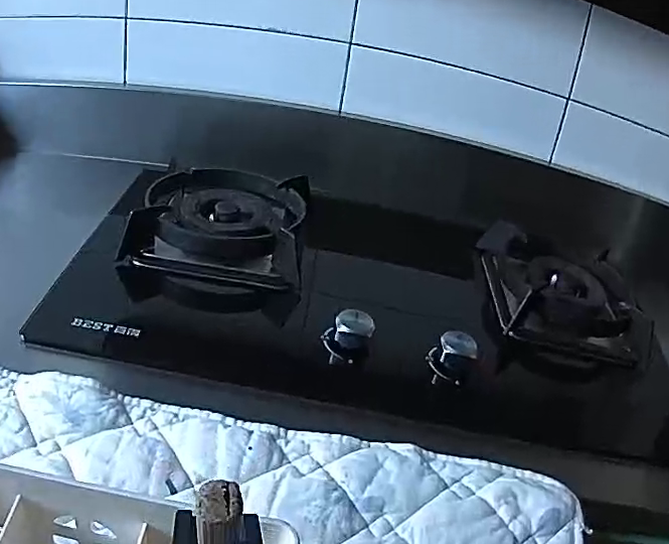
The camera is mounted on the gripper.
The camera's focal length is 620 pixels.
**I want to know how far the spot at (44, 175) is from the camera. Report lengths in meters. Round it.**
Maybe 0.84 meters.

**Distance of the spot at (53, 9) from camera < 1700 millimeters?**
yes

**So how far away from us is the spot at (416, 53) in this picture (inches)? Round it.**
Approximately 33 inches.

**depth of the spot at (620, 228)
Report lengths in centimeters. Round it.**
That's 92 centimeters.

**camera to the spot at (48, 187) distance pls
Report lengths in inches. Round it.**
It's 32 inches away.

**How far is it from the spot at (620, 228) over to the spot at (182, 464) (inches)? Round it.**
They're about 31 inches apart.

